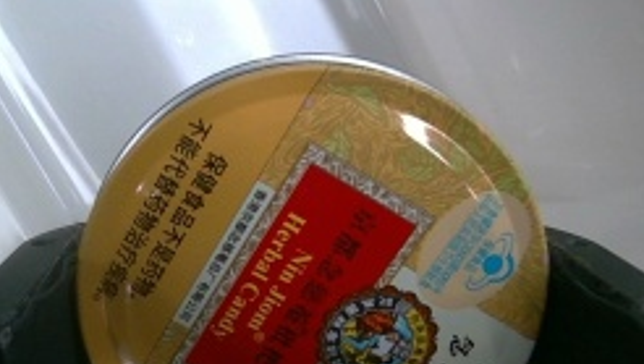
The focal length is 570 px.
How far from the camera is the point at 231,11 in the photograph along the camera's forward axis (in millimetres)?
224

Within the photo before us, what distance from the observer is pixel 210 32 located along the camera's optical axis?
0.223 metres

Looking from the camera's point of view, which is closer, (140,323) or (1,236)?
(140,323)

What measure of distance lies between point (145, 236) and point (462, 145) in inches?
1.56

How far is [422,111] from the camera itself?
0.068 metres

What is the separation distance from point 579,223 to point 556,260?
0.191m

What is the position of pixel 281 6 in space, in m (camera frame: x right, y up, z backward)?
(-0.017, 0.068, -0.228)

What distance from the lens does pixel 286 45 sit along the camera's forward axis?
230 mm

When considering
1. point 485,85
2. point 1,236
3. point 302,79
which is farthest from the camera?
point 485,85

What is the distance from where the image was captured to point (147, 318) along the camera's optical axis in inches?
2.76

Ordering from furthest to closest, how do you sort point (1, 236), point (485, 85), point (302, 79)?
point (485, 85), point (1, 236), point (302, 79)

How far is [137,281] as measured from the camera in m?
0.069

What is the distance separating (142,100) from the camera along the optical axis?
218 millimetres

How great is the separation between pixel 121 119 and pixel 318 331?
0.553 feet

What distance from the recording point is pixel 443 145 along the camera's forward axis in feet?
0.228

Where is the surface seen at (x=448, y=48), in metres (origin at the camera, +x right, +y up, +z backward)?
(0.051, 0.054, -0.244)

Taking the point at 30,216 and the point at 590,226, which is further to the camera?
the point at 590,226

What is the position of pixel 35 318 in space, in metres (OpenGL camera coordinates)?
(-0.034, -0.016, -0.063)

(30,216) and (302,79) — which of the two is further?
(30,216)

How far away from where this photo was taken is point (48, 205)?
0.211m

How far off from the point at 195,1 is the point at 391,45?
80 millimetres

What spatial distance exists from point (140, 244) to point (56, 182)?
6.49 inches
